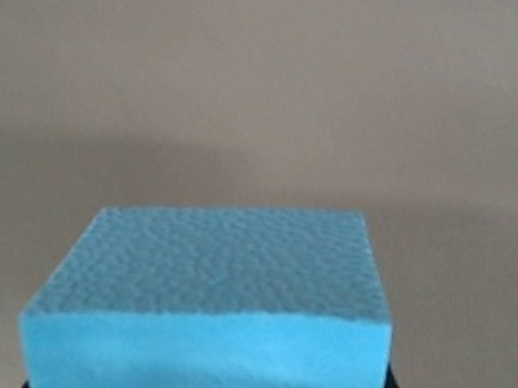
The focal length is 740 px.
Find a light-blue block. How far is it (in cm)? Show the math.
Pixel: (209, 343)
Endpoints: (31, 385), (383, 385)
Size in the image = 383 - 31 = 352 px
Actual size ≈ 5.7 cm
Distance = focal length · actual size / size in the image = 740 · 5.7 / 352 = 12.0 cm
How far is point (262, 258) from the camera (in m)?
0.14
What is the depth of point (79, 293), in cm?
12.3
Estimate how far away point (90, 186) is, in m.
0.26
